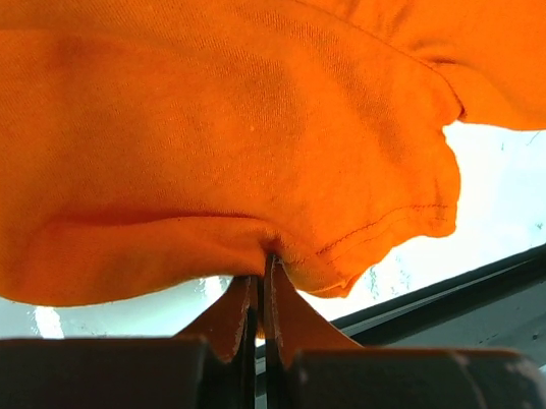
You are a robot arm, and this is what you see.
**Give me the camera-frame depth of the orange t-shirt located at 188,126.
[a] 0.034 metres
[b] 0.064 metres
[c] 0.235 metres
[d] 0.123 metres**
[d]

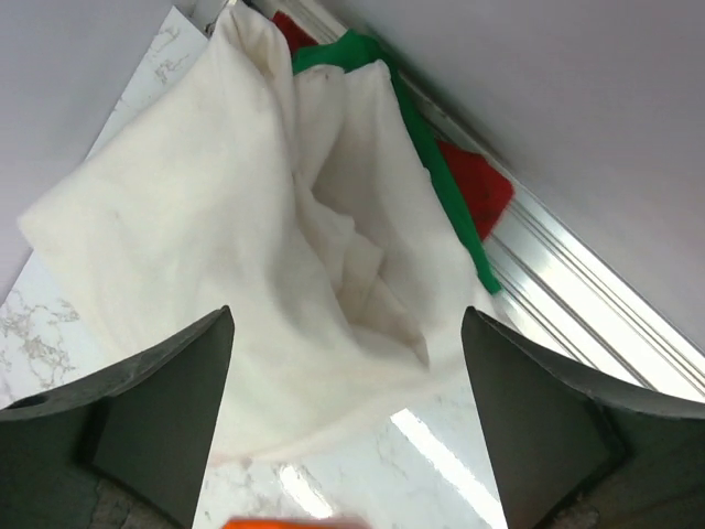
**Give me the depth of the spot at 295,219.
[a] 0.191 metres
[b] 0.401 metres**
[a]

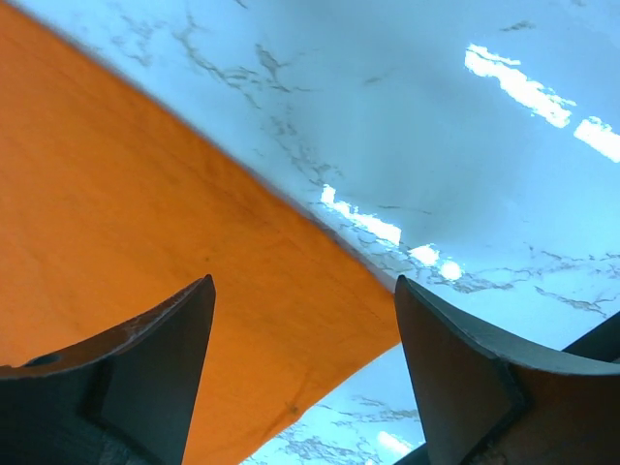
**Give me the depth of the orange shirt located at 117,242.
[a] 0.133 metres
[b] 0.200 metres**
[b]

